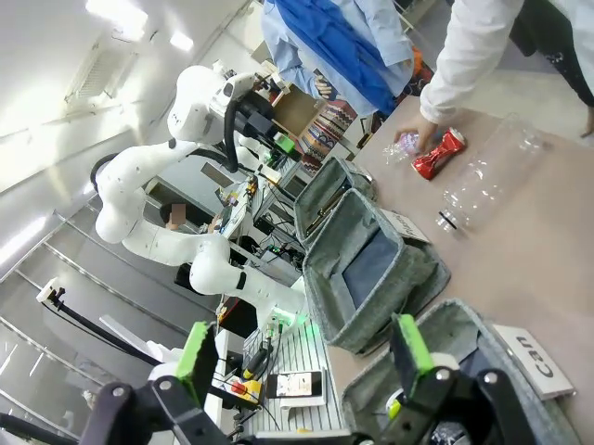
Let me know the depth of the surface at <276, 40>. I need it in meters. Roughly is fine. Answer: 1.2 metres
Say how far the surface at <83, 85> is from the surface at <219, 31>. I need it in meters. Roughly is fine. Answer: 3.3 metres
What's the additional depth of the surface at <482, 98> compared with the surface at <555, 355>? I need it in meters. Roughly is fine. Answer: 1.7 metres
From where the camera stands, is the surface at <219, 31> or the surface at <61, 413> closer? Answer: the surface at <61, 413>
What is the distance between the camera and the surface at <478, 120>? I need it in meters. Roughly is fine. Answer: 0.6 metres
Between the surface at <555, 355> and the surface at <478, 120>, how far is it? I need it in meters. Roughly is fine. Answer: 0.5 metres
